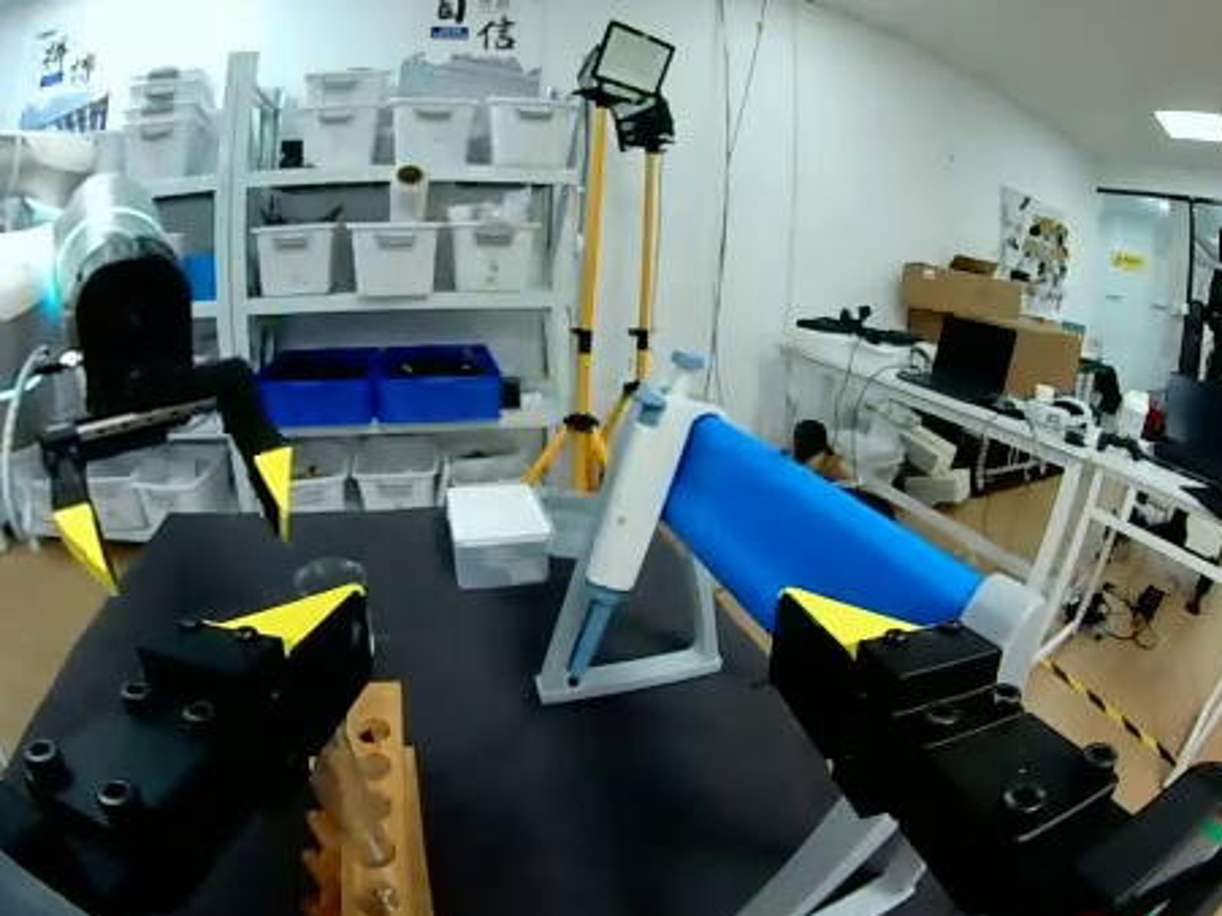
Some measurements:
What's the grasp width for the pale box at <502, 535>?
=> approx. 0.109m
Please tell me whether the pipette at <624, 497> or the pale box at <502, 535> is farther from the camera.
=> the pale box
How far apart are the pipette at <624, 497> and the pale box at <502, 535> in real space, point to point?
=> approx. 0.302m
